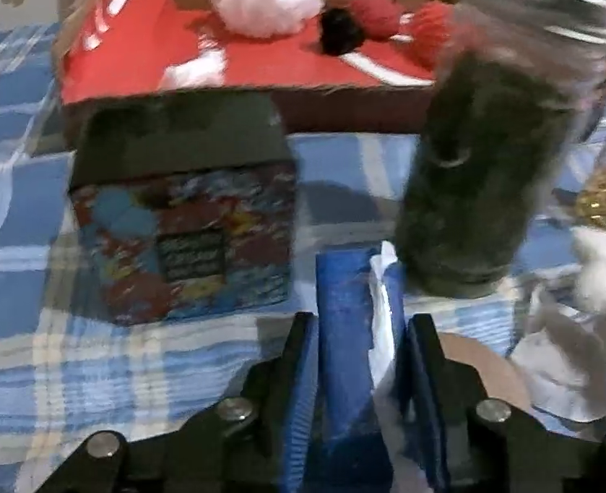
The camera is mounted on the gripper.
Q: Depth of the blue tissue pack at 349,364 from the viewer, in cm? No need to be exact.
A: 11 centimeters
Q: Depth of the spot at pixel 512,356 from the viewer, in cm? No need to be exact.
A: 15 centimeters
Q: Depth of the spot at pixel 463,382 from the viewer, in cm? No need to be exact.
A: 9 centimeters
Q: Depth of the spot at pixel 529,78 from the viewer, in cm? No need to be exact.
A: 11 centimeters
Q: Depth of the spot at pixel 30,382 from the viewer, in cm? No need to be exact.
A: 13 centimeters
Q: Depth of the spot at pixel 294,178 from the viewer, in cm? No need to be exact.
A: 13 centimeters
